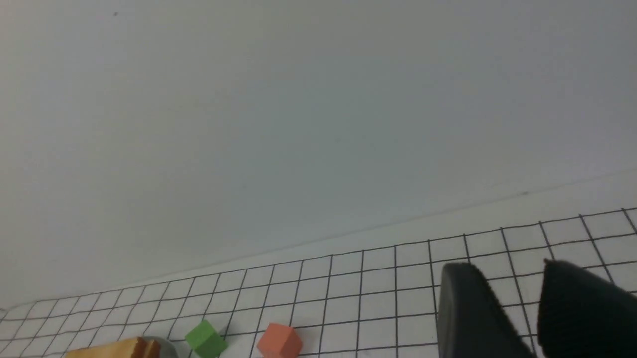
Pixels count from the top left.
What depth would a depth sensor at the camera report for the point at [311, 82]? No need to be exact. Reply in plain English. It's 54 centimeters away.
Is the point at [522, 292] at a shallower depth than the point at [296, 272]? True or false? true
Along the viewing direction, how far away is the point at [24, 107]? No need to be exact. Reply in plain English. The depth is 58 centimeters.
Tell me the distance between the point at [24, 107] and the point at [311, 82]. No need to be exact. Reply in plain English. I'd say 37 centimeters.
If I'm looking through this camera, how far away is the point at [192, 78]? No need to be exact. Reply in plain English. It's roughly 55 centimeters from the lens.
